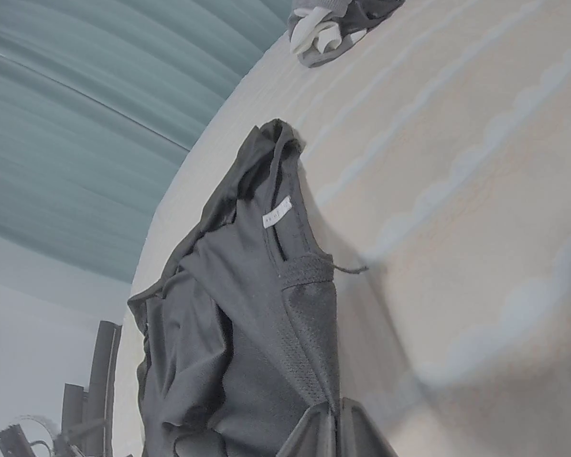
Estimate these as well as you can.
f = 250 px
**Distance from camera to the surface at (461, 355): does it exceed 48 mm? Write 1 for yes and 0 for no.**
1

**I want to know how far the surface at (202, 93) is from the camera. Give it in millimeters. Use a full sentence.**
In this image, the depth of the surface at (202, 93) is roughly 1467 mm.

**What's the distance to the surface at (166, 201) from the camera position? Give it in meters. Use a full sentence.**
The range from the camera to the surface at (166, 201) is 1.205 m.

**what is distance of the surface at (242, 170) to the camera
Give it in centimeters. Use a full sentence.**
The surface at (242, 170) appears at a camera distance of 28.3 cm.

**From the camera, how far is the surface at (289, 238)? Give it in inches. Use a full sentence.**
The surface at (289, 238) is at a depth of 7.3 in.

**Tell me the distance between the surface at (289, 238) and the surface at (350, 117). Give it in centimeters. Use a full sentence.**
Between the surface at (289, 238) and the surface at (350, 117), the distance is 13.2 cm.

